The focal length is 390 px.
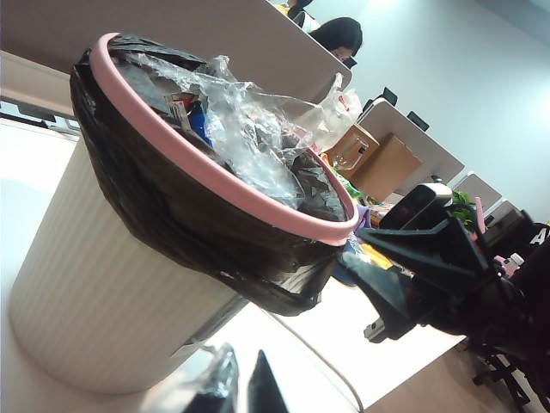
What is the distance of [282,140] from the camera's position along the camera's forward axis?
1.330 feet

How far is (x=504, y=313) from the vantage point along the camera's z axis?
300 mm

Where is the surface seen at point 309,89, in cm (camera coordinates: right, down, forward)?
(7.4, -31.7, 105.2)

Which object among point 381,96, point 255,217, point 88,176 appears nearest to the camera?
point 255,217

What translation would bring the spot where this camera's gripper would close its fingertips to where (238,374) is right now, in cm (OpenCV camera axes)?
(-4.6, 17.3, 39.9)

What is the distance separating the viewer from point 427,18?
518.8 cm

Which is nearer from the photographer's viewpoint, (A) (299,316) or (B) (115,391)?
(B) (115,391)

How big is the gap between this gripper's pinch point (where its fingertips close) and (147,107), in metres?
0.18

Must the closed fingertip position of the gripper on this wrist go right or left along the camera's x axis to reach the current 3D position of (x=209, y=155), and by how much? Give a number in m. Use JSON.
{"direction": "left", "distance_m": 0.038}

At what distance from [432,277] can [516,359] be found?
122 millimetres

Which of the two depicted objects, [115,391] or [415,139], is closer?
[115,391]

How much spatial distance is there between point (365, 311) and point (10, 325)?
2.212ft

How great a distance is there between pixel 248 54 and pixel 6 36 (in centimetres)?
44.7

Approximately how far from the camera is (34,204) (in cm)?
48.8

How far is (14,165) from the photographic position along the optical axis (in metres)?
0.51

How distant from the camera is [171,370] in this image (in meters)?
0.39

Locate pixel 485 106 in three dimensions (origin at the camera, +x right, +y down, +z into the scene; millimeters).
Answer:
(2429, -1209, 4679)

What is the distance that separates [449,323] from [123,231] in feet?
0.83

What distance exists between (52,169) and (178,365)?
349 millimetres

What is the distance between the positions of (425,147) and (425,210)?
1518mm

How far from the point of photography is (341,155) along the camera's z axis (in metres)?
1.18

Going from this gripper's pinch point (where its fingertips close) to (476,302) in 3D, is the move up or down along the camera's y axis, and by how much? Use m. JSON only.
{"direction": "down", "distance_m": 0.034}

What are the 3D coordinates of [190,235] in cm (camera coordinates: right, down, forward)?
(-5.8, 1.7, 24.6)

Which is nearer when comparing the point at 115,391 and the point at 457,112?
the point at 115,391

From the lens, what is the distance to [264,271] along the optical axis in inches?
10.70

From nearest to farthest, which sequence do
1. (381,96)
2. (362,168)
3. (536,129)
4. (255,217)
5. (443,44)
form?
1. (255,217)
2. (362,168)
3. (381,96)
4. (536,129)
5. (443,44)

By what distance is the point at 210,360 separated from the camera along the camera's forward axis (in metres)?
0.48
